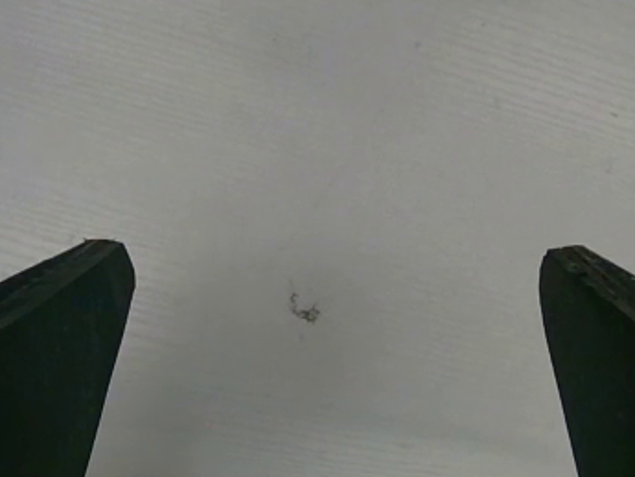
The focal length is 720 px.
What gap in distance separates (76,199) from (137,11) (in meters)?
0.081

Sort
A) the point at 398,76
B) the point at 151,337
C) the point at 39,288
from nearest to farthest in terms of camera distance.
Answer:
the point at 39,288
the point at 398,76
the point at 151,337

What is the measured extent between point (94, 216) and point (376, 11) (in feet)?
0.478

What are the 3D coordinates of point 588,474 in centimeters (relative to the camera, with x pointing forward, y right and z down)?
(12.4, 4.6, 4.0)

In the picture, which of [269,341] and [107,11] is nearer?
[107,11]

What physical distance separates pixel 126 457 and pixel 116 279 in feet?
0.726

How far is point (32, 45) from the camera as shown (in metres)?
0.282

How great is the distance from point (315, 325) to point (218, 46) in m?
0.132

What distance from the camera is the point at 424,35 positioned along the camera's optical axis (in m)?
0.301

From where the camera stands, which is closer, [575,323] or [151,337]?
[575,323]

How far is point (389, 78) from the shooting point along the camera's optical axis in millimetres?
305

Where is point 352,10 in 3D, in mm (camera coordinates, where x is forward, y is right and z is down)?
(294, 15, -95)

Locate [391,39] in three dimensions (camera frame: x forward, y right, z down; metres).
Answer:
(0.300, 0.031, -0.085)

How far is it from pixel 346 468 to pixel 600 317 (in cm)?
26.7

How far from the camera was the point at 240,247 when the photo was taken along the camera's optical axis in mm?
319

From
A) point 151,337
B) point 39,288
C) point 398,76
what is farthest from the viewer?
point 151,337

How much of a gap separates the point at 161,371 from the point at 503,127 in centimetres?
18.8

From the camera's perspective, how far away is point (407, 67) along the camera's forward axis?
304mm

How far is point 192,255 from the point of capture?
1.039 feet

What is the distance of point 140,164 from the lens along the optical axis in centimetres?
30.2

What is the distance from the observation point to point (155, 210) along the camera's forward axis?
1.013ft

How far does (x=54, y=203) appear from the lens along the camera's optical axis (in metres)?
0.302
